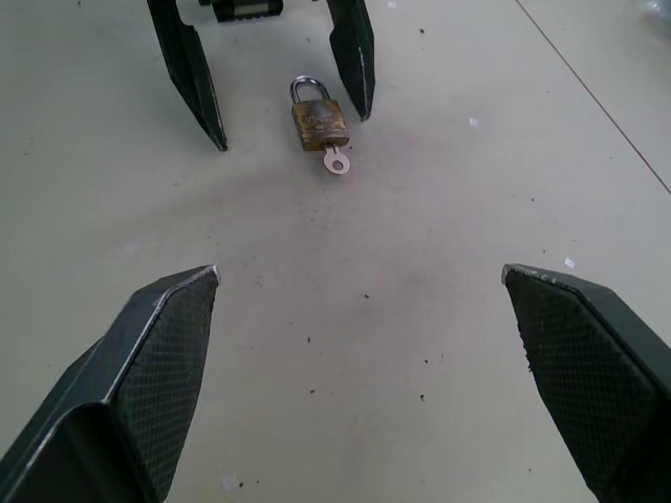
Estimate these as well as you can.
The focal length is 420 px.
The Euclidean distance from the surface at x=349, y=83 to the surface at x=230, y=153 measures 0.071 m.
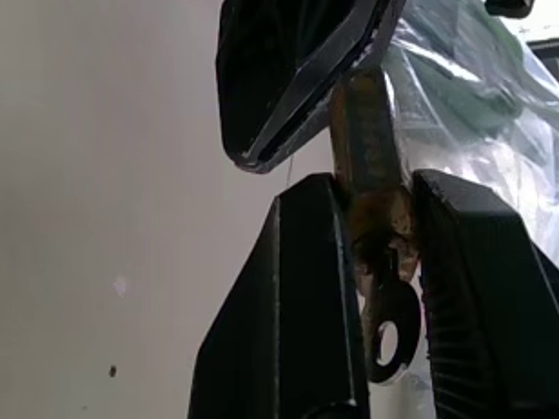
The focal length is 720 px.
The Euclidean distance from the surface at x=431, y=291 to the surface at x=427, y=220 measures 0.010 m.
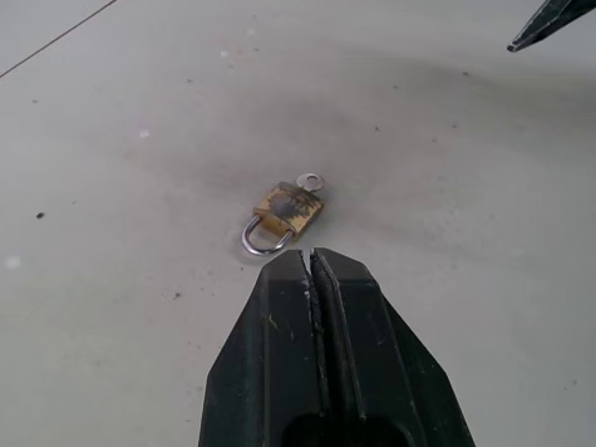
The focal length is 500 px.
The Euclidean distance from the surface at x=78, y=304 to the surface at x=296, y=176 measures 0.116 m.
